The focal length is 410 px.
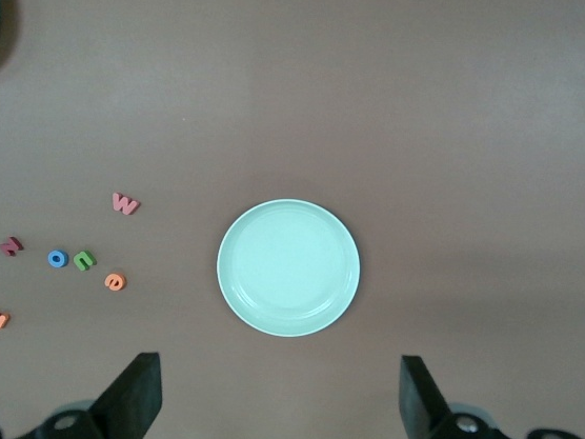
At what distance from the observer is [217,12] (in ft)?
1.77

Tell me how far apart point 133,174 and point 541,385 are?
67.3 cm

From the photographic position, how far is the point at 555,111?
0.53 metres

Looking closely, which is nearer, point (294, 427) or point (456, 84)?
point (456, 84)

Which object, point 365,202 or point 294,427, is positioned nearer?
point 365,202

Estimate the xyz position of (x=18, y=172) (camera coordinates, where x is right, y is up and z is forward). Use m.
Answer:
(-0.394, 0.068, 0.599)

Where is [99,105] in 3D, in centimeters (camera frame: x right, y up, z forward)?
(-26.8, 15.8, 57.4)

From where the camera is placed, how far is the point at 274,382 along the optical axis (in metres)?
0.62

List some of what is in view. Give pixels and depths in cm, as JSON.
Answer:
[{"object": "green plate", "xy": [289, 266], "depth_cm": 58.6}]

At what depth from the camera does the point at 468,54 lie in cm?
52.3

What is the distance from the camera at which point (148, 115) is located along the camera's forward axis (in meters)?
0.57

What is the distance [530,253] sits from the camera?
1.830 ft

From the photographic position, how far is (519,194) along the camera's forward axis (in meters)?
0.55

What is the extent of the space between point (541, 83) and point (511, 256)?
0.24m

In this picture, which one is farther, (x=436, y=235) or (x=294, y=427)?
(x=294, y=427)

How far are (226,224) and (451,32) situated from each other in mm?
401

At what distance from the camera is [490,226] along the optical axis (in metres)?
0.56

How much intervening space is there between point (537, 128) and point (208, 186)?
1.500ft
